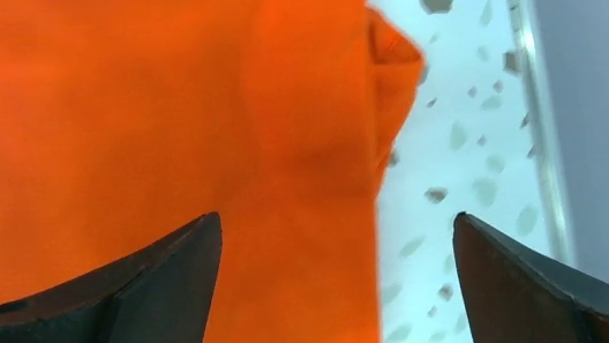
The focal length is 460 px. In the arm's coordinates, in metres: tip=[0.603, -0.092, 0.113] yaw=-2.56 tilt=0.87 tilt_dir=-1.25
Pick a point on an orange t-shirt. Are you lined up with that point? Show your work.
Orange t-shirt: at (159, 117)
Going straight down, the gripper lands at: (287, 197)
Gap right in the picture ~ -0.061 m
Gap up in the picture ~ 0.040 m
Picture right, in the arm's axes = (cos(yaw), sin(yaw)) = (cos(-2.56), sin(-2.56)) = (-0.836, -0.549)
Picture up, in the arm's axes = (-sin(yaw), cos(yaw)) = (0.549, -0.836)
Move = gap right * picture right + gap up * picture up = -0.061 * (-0.836, -0.549) + 0.040 * (0.549, -0.836) = (0.073, 0.000) m
Target = tip + move = (0.603, -0.092) + (0.073, 0.000) = (0.676, -0.092) m
Distance to move = sqrt(0.073**2 + 0.000**2) = 0.073 m
Lined up (within 0.02 m)? 0.073 >= 0.02, so no
